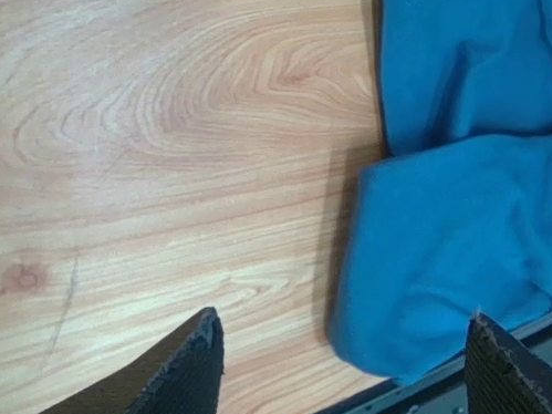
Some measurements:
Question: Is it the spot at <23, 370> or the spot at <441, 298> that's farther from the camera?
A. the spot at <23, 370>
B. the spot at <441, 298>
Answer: B

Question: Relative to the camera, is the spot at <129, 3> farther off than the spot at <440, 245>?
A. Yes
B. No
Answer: B

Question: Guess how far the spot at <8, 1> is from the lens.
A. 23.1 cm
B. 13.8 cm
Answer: A

